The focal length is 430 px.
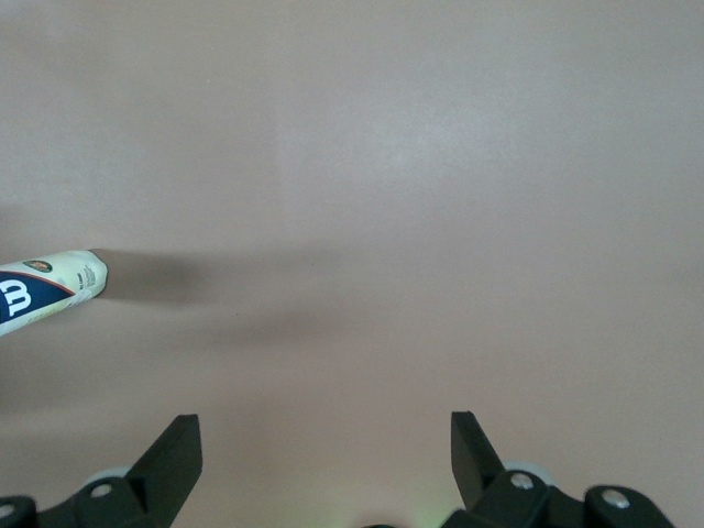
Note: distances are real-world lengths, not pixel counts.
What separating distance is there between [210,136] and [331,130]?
17.0cm

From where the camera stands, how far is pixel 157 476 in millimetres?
118

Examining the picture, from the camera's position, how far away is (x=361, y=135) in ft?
1.95

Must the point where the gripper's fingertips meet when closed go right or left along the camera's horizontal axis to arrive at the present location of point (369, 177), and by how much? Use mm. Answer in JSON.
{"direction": "right", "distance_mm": 32}

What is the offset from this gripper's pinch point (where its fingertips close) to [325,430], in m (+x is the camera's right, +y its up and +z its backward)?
(-0.036, -0.202, -0.511)

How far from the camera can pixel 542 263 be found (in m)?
0.63

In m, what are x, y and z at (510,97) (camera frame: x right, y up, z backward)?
(0.217, 0.233, -0.586)

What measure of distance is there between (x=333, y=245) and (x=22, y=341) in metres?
0.50

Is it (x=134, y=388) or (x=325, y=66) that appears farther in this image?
(x=134, y=388)

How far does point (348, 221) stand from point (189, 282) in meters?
0.25

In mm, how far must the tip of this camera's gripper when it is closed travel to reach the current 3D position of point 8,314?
444

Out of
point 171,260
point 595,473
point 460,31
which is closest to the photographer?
point 460,31

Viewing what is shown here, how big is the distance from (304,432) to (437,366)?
0.773ft

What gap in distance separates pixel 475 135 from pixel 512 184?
87 millimetres

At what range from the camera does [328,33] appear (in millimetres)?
570

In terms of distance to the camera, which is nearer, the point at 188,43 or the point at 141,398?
the point at 188,43

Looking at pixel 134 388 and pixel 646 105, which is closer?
pixel 646 105

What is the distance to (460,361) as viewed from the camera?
0.66 m

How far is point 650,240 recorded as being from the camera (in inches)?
24.50

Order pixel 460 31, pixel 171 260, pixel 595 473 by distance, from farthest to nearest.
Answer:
pixel 595 473, pixel 171 260, pixel 460 31

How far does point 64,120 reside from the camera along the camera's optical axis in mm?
588

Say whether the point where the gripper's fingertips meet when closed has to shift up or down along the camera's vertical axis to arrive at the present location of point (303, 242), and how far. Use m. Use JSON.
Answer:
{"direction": "up", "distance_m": 0.093}

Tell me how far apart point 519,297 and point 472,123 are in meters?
0.26

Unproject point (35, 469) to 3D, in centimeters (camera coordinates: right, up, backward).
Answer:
(-51.7, -33.0, -68.4)

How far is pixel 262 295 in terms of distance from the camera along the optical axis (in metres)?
0.64

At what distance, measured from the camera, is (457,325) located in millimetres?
644

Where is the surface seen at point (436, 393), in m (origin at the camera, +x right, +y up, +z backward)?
(0.128, -0.199, -0.664)
